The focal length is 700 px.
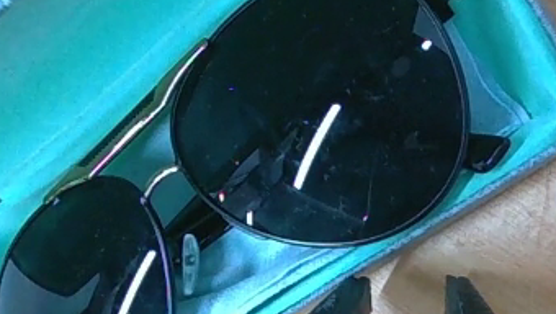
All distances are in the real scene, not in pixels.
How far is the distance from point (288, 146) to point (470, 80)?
0.128 feet

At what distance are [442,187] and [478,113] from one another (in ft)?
0.06

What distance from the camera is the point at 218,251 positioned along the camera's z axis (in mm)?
168

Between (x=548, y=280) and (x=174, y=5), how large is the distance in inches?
3.67

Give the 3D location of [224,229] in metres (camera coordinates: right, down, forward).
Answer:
(-0.011, 0.017, 0.166)

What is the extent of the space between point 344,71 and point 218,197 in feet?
0.13

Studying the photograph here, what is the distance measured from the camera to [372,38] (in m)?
0.14

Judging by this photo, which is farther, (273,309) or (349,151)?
(273,309)

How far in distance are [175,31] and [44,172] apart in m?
0.05

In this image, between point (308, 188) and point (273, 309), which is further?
point (273, 309)

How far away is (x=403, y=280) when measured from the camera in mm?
154

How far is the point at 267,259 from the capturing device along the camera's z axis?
16.3 centimetres

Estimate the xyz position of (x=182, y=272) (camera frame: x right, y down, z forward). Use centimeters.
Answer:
(-2.1, 2.7, 17.0)

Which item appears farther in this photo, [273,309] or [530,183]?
[273,309]

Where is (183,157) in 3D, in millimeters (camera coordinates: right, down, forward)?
(-19, 0, 157)

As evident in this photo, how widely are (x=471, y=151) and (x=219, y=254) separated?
0.07 meters

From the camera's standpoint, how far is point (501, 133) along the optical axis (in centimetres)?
13.6

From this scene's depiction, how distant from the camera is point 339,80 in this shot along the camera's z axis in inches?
5.53

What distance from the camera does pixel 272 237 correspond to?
148mm

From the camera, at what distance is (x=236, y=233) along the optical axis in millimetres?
166

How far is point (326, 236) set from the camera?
0.14m
